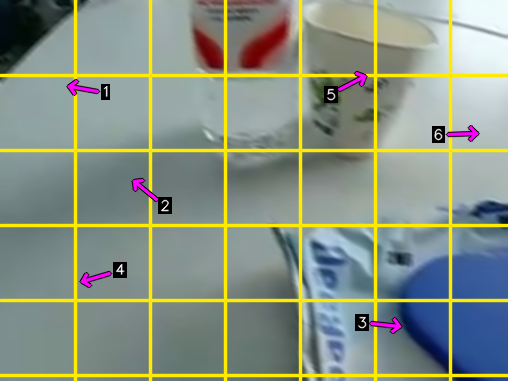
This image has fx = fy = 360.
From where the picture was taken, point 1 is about 12.1 inches away.
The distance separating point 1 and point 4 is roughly 9.0 inches.
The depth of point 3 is 5.0 inches.
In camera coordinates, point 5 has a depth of 6.5 inches.
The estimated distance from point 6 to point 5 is 5.2 inches.
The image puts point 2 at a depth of 8.1 inches.
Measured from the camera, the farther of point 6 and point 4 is point 6.
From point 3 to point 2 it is 6.4 inches.
